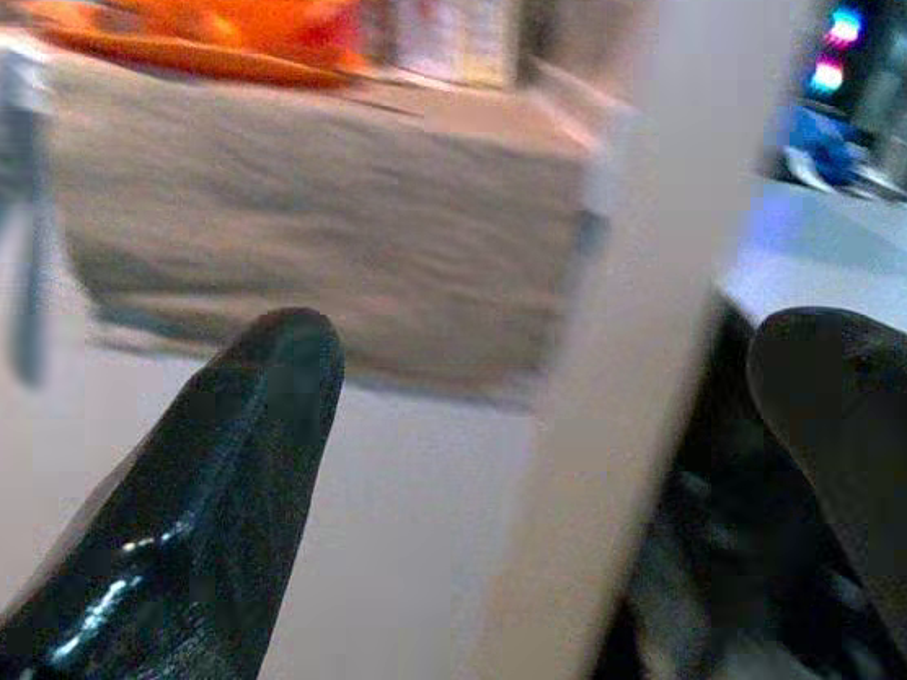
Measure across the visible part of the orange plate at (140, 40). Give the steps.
Actual size ≈ 21.4 cm
Endpoints: (28, 13), (324, 86)
Size in pixels = √((324 - 28)² + (86 - 13)²) = 305 px
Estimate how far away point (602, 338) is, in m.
0.470
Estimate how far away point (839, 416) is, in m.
0.082
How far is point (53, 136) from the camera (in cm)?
39.4
